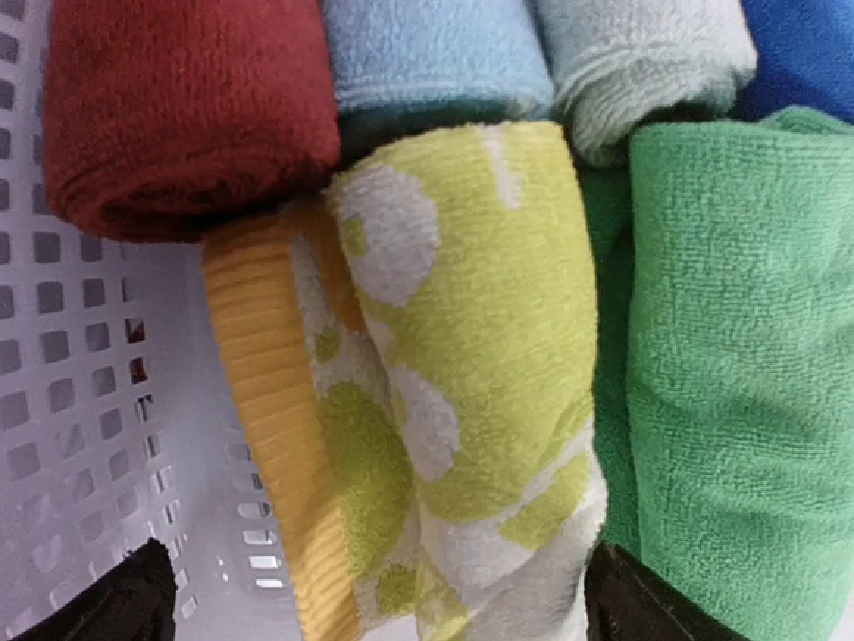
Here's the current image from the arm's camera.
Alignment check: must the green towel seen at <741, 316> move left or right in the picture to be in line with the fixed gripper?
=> Left
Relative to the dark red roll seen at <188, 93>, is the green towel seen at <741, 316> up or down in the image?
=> Down
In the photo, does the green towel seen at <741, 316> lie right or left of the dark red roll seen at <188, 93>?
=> Right
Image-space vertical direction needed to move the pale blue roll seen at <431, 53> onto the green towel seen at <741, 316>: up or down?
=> Down
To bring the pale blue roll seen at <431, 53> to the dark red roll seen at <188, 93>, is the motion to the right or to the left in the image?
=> Left
